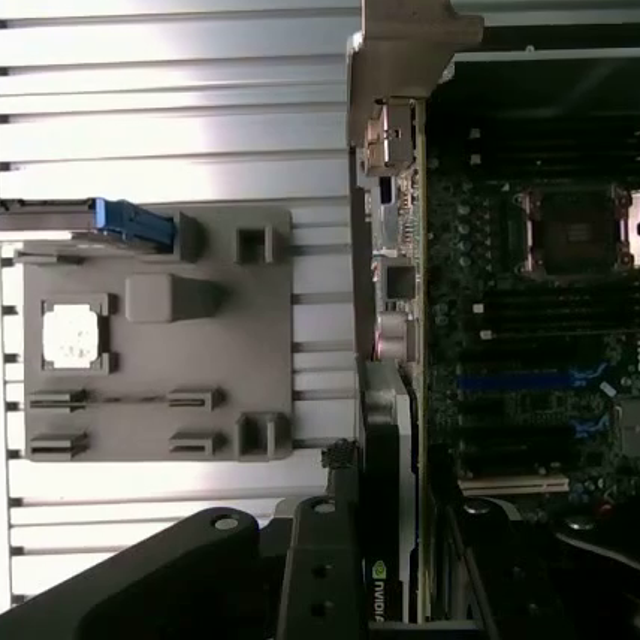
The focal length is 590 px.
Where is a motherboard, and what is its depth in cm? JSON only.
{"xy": [589, 370], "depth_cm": 46.7}
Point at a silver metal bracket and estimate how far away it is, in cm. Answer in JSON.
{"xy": [413, 33], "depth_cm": 12.0}
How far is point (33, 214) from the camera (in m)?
0.33
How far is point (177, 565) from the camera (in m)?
0.09
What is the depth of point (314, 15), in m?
0.49
